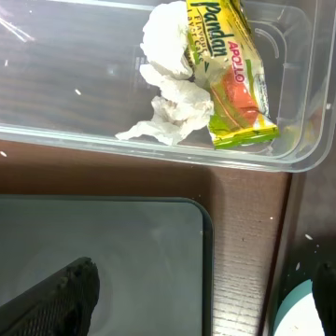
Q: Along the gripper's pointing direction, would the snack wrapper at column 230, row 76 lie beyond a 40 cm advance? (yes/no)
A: No.
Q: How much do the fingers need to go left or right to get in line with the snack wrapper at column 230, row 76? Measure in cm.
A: 2.1 cm to the right.
